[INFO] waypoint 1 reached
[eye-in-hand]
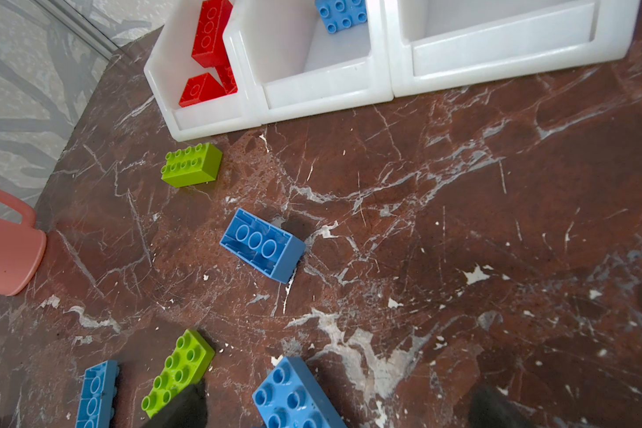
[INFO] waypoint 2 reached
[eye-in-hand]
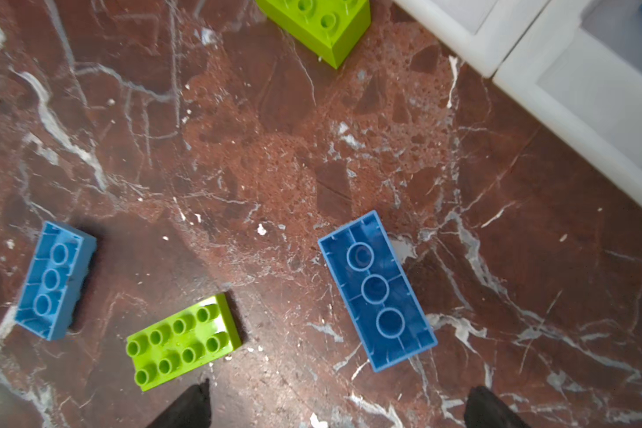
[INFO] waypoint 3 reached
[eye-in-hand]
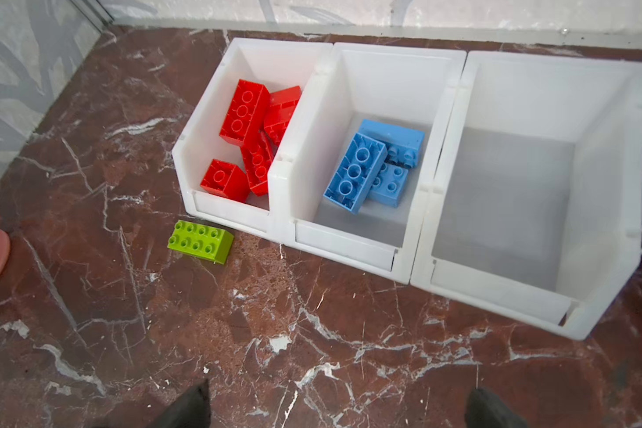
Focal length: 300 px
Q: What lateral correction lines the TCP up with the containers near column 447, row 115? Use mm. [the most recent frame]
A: Best guess: 91 millimeters right.
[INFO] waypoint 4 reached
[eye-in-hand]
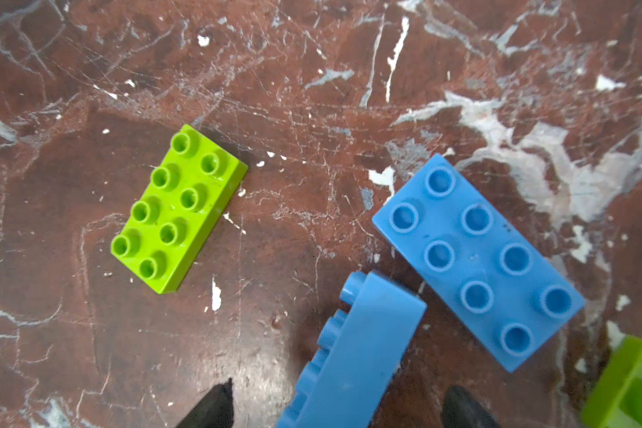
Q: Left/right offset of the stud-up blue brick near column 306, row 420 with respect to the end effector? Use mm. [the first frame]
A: 13 millimeters left.
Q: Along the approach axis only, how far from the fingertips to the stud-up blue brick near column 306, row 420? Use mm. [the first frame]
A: The stud-up blue brick near column 306, row 420 is 38 millimeters ahead.
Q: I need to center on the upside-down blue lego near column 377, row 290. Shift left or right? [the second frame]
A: Should be right.
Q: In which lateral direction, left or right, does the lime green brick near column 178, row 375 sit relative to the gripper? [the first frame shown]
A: The answer is left.
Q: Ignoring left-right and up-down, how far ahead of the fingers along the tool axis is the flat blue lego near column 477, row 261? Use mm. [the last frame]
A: 20 millimeters forward.
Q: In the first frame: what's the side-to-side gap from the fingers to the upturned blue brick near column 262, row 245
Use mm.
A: 50 millimeters left or so.
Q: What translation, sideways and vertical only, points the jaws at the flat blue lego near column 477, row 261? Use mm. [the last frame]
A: The offset is 49 millimeters right and 35 millimeters up.
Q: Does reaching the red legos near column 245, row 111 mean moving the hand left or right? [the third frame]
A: Left, I think.
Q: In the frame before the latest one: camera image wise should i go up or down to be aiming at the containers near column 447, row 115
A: Up, in its own frame.
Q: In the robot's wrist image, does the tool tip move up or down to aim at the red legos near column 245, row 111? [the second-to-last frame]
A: Shift up, then it points at the red legos near column 245, row 111.
